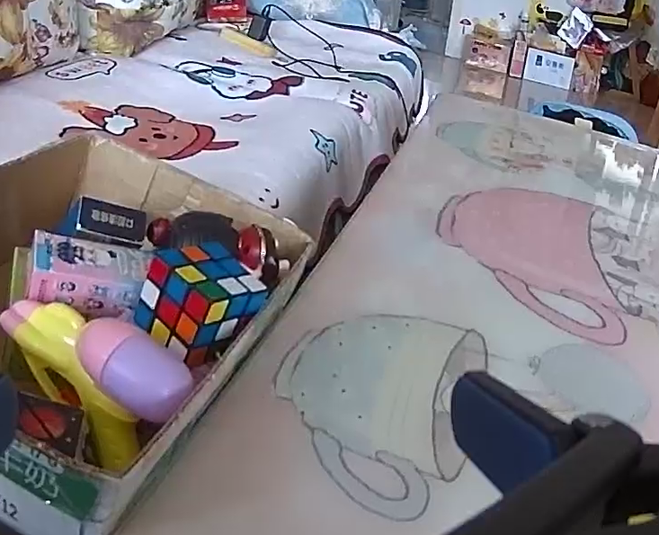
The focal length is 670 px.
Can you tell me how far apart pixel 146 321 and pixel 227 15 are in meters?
1.654

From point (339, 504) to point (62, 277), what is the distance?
0.195 meters

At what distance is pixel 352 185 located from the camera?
1.211 m

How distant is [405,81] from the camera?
1.659 metres

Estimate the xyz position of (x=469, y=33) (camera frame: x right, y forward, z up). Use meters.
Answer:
(0.908, 3.986, 1.438)

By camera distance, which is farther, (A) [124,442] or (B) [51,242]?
(B) [51,242]

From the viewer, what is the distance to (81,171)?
1.667 feet

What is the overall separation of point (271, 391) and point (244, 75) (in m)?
1.133

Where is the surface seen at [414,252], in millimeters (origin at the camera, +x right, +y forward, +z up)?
(74, 583, 13)

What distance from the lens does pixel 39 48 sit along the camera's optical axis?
3.482ft

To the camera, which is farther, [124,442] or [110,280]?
[110,280]

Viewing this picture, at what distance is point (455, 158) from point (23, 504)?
0.688 meters

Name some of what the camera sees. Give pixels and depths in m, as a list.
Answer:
- multicolour puzzle cube (203, 301): 0.338 m
- pastel teacup cloth (556, 274): 0.588 m

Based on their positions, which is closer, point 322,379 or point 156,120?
point 322,379

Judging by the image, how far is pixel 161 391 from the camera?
30.9 cm

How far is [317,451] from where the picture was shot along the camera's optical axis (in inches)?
13.70

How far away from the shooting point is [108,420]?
0.322m

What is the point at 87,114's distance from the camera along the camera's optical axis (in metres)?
1.008
